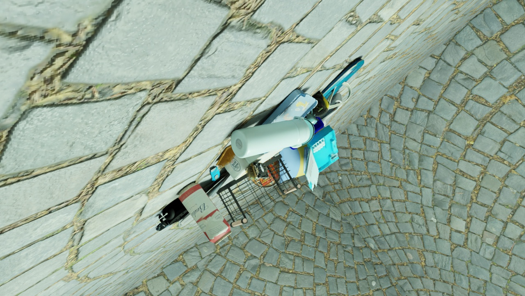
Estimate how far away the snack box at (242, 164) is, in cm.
111.6
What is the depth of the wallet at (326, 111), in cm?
130.1
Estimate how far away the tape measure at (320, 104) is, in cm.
110.5
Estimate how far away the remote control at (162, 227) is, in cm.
127.9
